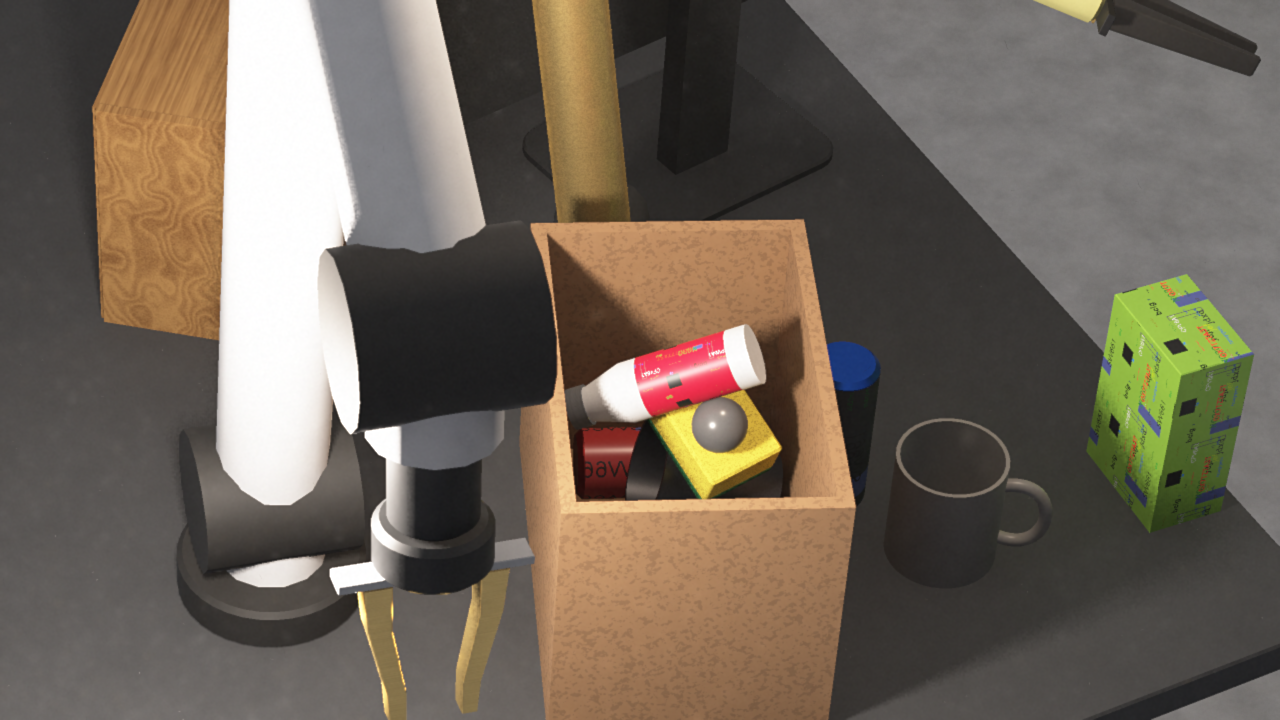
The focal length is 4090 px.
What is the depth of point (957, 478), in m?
3.057
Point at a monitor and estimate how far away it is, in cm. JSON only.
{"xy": [670, 118], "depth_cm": 331.6}
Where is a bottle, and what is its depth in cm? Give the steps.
Position in the image: (670, 379)
Edges: (567, 410), (760, 352)
Span in the image = √((760 − 567)² + (410 − 352)²) = 202 px
True span ≈ 14.4 cm
Distance = focal length × true span ÷ span in the image = 4090 × 14.4 ÷ 202 = 291.6 cm
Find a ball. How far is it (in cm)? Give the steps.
Position in the image: (719, 425)
Edges: (691, 425), (747, 425)
Span in the image = 747 − 691 = 56 px
True span ≈ 4.0 cm
Distance = focal length × true span ÷ span in the image = 4090 × 4.0 ÷ 56 = 292.1 cm
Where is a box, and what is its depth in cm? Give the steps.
Position in the image: (1169, 402)
Edges: (1147, 529), (1192, 281)
Span in the image = √((1192 − 1147)² + (529 − 281)²) = 252 px
True span ≈ 19.1 cm
Distance = focal length × true span ÷ span in the image = 4090 × 19.1 ÷ 252 = 310.0 cm
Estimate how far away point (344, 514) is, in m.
2.892
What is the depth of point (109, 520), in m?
3.026
